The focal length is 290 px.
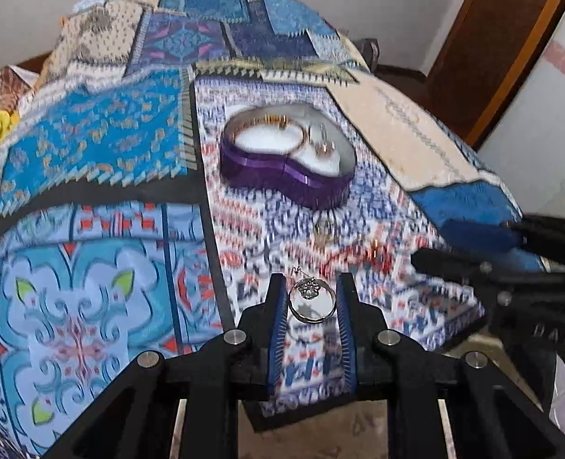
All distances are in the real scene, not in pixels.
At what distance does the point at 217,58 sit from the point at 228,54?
0.080ft

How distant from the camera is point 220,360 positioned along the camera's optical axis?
0.230ft

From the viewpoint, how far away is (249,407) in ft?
0.38

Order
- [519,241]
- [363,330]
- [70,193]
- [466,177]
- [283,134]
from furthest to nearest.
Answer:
[466,177] > [283,134] > [70,193] > [519,241] > [363,330]

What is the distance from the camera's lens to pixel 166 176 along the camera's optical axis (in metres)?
0.21

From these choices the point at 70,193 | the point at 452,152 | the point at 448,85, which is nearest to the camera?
the point at 70,193

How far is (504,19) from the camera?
1000 mm

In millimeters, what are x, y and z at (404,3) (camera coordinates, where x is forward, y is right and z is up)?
(1318, 754, 1468)

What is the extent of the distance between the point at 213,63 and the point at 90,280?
13.52 inches

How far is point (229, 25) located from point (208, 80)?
1.448ft

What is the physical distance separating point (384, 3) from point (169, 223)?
1.93 meters

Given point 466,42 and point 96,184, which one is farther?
point 466,42

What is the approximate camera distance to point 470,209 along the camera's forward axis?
0.23 meters

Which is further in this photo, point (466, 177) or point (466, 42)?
point (466, 42)

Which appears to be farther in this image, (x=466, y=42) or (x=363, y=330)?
(x=466, y=42)

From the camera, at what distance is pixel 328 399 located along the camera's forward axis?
120 mm

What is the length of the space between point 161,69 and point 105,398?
420 millimetres

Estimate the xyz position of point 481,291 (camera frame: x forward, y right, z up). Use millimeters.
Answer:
(111, 93, -32)

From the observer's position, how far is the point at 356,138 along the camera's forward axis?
0.28 m

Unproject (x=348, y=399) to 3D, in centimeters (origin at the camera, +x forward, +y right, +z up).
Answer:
(11.9, 2.9, -8.3)

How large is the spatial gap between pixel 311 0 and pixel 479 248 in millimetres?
1655

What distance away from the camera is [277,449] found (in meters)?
0.10

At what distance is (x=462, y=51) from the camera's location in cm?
141.5
